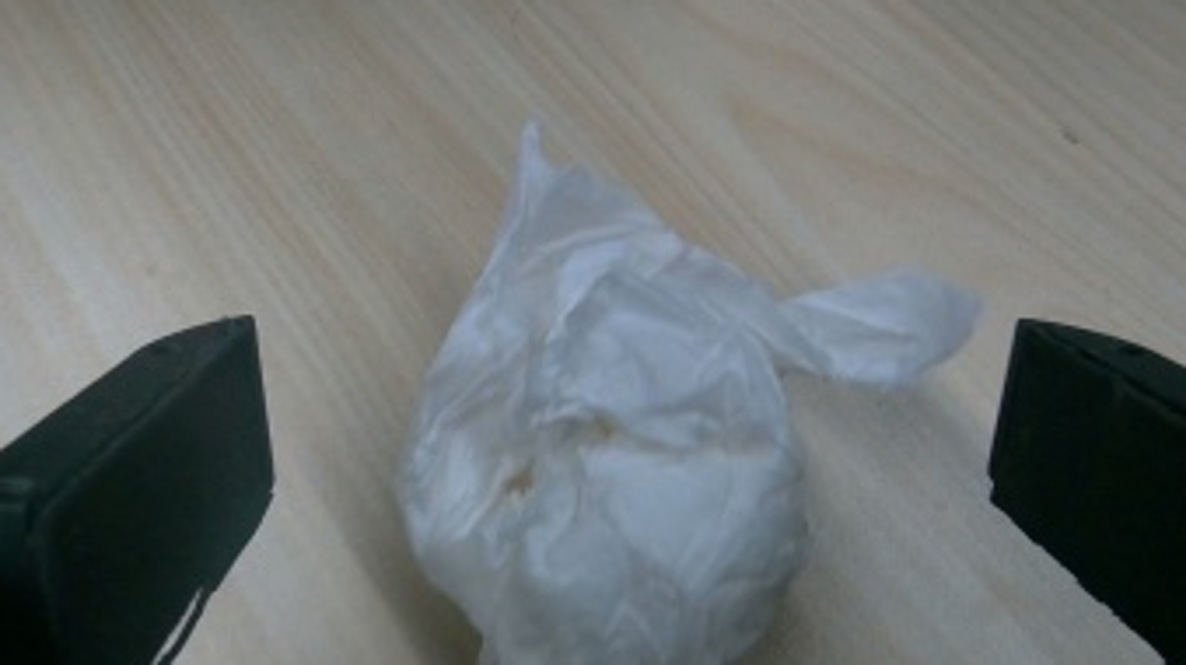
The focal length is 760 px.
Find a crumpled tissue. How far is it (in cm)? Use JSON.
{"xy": [617, 463], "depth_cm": 9.0}
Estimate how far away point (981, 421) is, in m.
0.142
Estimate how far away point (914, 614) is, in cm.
12.8
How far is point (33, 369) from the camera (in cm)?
13.7
